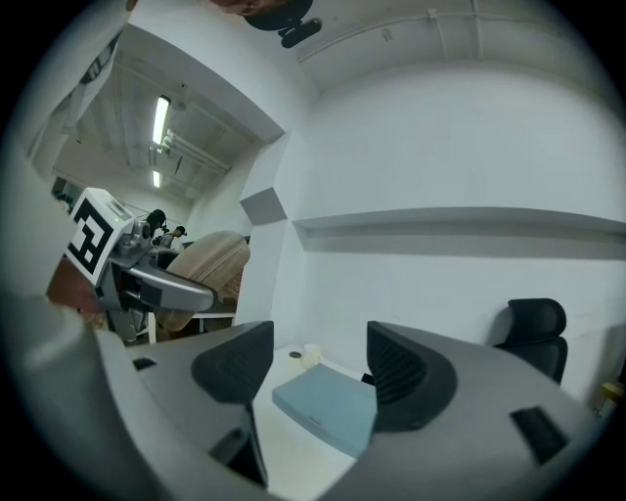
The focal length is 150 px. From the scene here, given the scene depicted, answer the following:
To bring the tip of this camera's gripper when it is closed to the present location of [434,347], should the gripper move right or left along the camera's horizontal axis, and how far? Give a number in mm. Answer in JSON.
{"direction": "right", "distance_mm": 57}

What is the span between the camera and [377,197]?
0.611 meters

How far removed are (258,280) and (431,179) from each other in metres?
1.060

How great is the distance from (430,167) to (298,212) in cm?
72.0

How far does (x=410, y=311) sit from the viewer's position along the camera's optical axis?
563 millimetres

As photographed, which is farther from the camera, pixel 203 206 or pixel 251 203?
pixel 203 206

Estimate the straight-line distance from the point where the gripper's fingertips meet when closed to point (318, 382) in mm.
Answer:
500

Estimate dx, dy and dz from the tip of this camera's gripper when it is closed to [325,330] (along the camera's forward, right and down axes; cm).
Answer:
(65.6, 6.1, 39.9)

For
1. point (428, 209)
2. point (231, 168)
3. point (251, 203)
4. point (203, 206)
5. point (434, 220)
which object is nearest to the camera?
point (428, 209)

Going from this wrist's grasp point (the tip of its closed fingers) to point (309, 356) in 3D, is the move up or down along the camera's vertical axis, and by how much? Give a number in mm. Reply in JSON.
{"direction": "down", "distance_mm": 429}

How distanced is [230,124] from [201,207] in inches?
90.40

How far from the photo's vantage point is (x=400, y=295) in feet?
1.989

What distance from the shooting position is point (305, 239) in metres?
0.993

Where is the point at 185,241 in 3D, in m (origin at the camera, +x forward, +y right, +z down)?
(3.782, -4.127, -0.260)

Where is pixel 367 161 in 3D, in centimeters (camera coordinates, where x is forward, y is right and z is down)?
(68.5, 27.1, -45.9)

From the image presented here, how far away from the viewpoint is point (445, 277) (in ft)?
1.679

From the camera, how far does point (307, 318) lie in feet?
2.772

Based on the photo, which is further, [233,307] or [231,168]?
[231,168]

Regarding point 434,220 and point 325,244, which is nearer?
point 434,220

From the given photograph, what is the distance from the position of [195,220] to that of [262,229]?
380.7 centimetres

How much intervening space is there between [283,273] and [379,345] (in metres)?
0.802

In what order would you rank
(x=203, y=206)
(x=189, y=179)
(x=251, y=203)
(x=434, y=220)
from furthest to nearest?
1. (x=189, y=179)
2. (x=203, y=206)
3. (x=251, y=203)
4. (x=434, y=220)

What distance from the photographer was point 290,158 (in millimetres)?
867

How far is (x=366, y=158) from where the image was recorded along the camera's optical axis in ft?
2.276

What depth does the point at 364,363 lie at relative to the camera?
1.960ft

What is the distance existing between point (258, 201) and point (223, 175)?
259.0 cm

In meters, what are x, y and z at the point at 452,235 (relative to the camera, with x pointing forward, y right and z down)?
(0.527, 0.621, -0.064)
